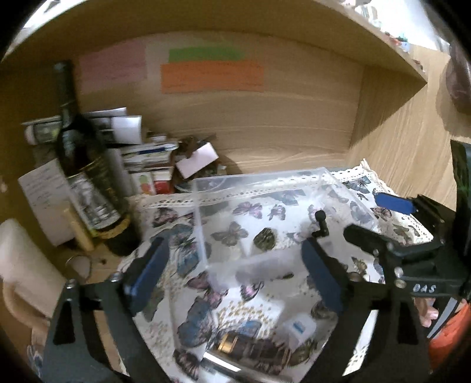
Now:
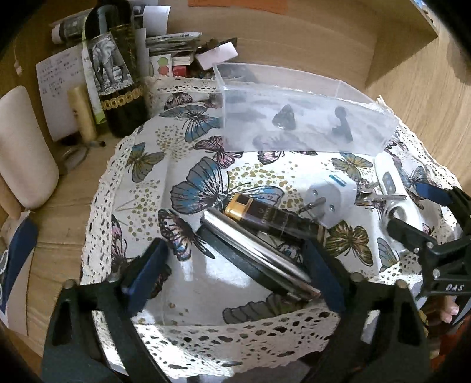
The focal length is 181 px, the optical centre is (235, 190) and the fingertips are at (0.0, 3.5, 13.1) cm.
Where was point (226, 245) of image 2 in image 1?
[221, 370]
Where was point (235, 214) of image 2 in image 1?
[225, 349]
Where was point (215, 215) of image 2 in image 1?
[212, 354]
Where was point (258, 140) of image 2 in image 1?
[240, 271]
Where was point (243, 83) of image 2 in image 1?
[222, 191]
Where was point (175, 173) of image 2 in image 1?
[177, 314]
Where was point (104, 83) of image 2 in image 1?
[93, 220]
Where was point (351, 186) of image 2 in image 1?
[310, 328]
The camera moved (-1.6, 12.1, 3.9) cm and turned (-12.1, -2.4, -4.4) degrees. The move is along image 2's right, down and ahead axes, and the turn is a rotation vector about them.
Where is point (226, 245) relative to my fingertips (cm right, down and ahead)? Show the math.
In image 1: (221, 370)
Lens distortion: too large to triangulate
Depth ≈ 11.5 cm
Right of the camera = (x − centre x) × depth ÷ focal length = (226 − 235) × 11.5 ÷ 181 = -0.6 cm
Down from the camera = (y − centre y) × depth ÷ focal length = (245 − 190) × 11.5 ÷ 181 = 3.5 cm
Offset = (right, down, depth) − fingertips = (-0.6, 3.5, 11.5) − (0.0, 3.5, 13.1) = (-0.6, 0.0, -1.6) cm
Between the fingers? yes
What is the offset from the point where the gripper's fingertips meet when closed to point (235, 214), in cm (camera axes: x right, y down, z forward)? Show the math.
In image 1: (225, 349)
Lens distortion: too large to triangulate
Depth ≈ 13.1 cm
Right of the camera = (x − centre x) × depth ÷ focal length = (235 − 235) × 13.1 ÷ 181 = 0.0 cm
Down from the camera = (y − centre y) × depth ÷ focal length = (214 − 190) × 13.1 ÷ 181 = 1.7 cm
Offset = (right, down, depth) − fingertips = (0.0, 1.7, 13.1) − (0.0, 3.5, 13.1) = (0.0, -1.8, 0.0) cm
Between the fingers? maybe
